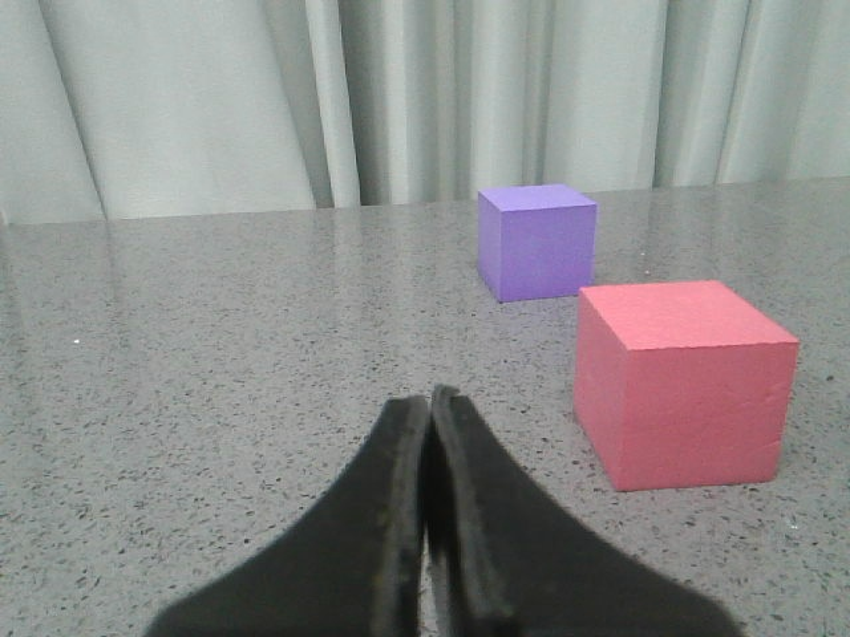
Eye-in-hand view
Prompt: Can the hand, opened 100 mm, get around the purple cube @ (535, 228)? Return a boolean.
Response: true

